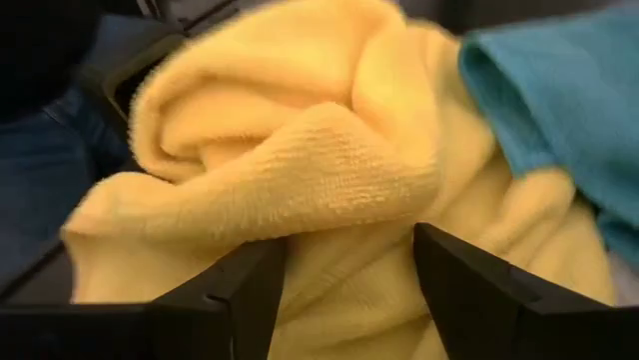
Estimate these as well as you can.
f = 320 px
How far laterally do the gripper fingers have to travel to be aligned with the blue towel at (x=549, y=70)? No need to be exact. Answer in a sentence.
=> The horizontal offset in the image from the tool tip to the blue towel at (x=549, y=70) is 7 cm to the right.
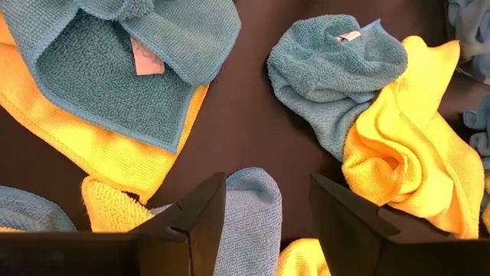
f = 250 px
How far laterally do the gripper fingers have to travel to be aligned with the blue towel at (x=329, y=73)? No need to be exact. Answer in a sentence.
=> The horizontal offset in the image from the tool tip to the blue towel at (x=329, y=73) is 7 cm to the right.
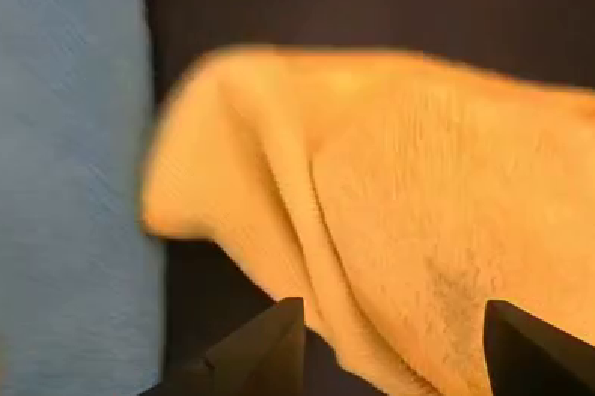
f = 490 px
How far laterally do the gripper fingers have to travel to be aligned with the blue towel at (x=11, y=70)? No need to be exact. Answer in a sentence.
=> The horizontal offset in the image from the tool tip to the blue towel at (x=11, y=70) is 9 cm to the left.
